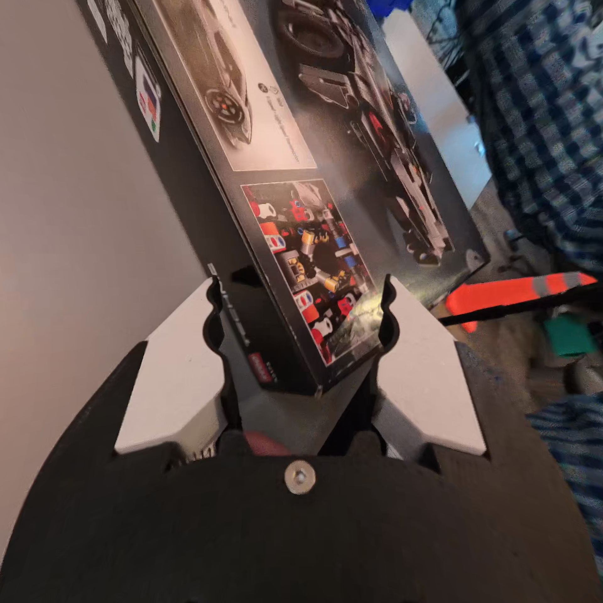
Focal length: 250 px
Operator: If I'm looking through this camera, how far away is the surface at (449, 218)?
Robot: Roughly 9.4 inches.
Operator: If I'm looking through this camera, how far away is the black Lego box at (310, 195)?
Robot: Roughly 5.9 inches.
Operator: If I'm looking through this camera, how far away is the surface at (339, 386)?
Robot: Roughly 8.3 inches.
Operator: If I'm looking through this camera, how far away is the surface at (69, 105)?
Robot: Roughly 6.3 inches.
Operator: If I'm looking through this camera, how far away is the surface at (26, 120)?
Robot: Roughly 5.7 inches.
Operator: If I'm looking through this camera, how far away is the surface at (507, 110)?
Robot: Roughly 10.3 inches.
